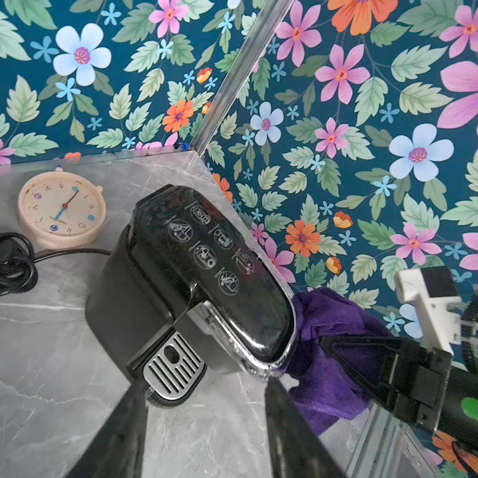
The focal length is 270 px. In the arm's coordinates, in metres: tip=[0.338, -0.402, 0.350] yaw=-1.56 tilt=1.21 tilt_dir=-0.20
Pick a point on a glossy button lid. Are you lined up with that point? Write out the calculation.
Glossy button lid: at (214, 261)
Going straight down, the gripper lands at: (76, 449)
Offset right in the image ~ 0.051 m
Offset up in the image ~ 0.121 m
Image right, in the arm's axes = (cos(yaw), sin(yaw)) = (cos(-1.56), sin(-1.56)) = (0.011, -1.000)
Image up, in the arm's axes = (-sin(yaw), cos(yaw)) = (1.000, 0.011)
Move = offset right * image right + offset up * image up = 0.051 * (0.011, -1.000) + 0.121 * (1.000, 0.011) = (0.122, -0.050) m
Target = tip + move = (0.338, -0.402) + (0.122, -0.050) = (0.460, -0.452) m
Distance to move = sqrt(0.122**2 + (-0.050)**2) = 0.132 m
Lined up (within 0.02 m)? 0.132 >= 0.02, so no
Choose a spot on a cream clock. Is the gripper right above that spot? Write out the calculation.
Cream clock: at (63, 213)
Going straight down, the gripper lands at: (76, 449)
Offset right in the image ~ -0.107 m
Offset up in the image ~ 0.280 m
Image right, in the arm's axes = (cos(yaw), sin(yaw)) = (cos(-1.56), sin(-1.56)) = (0.011, -1.000)
Image up, in the arm's axes = (-sin(yaw), cos(yaw)) = (1.000, 0.011)
Move = offset right * image right + offset up * image up = -0.107 * (0.011, -1.000) + 0.280 * (1.000, 0.011) = (0.279, 0.110) m
Target = tip + move = (0.338, -0.402) + (0.279, 0.110) = (0.617, -0.292) m
Distance to move = sqrt(0.279**2 + 0.110**2) = 0.300 m
Lined up (within 0.02 m)? 0.300 >= 0.02, so no
